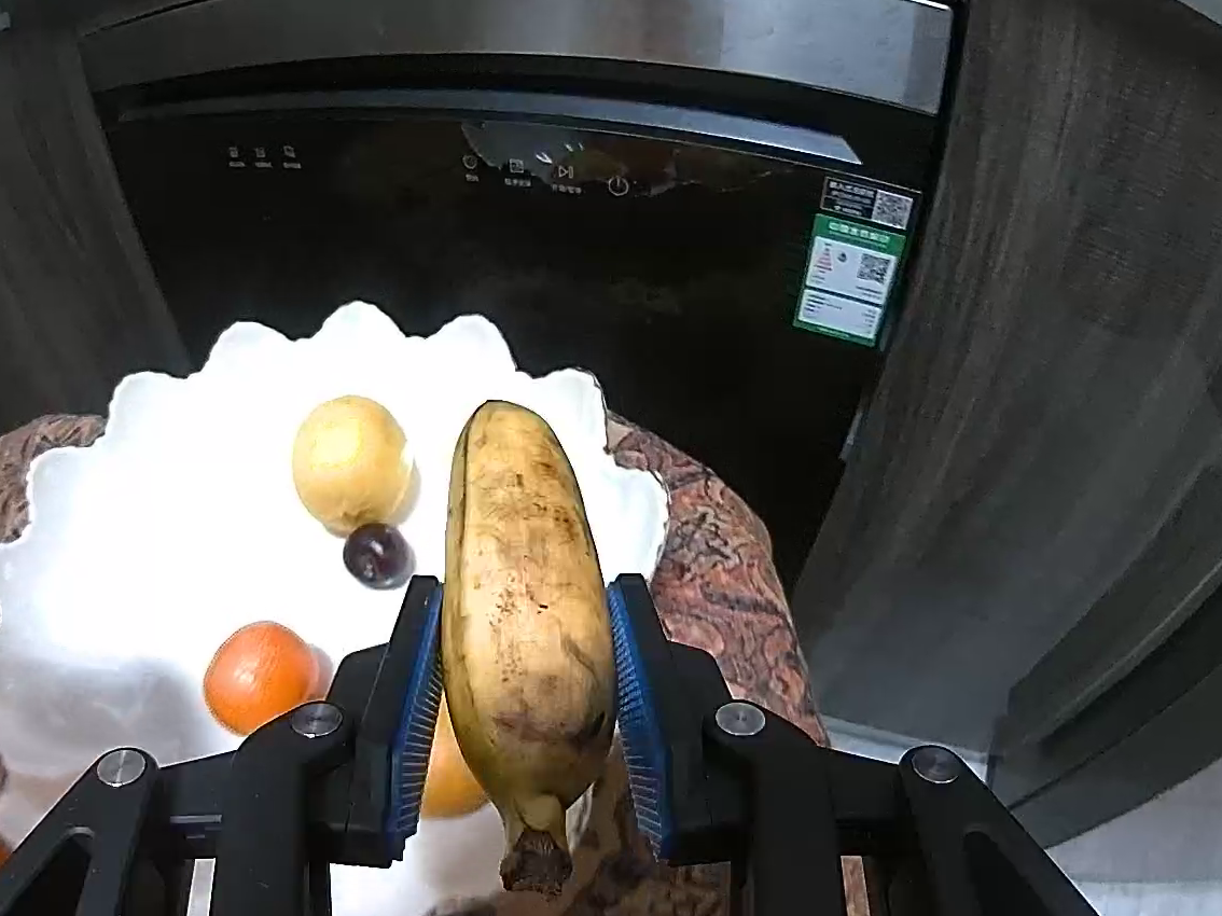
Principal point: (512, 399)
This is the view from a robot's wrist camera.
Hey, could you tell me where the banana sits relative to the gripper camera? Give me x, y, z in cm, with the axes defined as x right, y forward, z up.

0.1, 9.7, -3.9

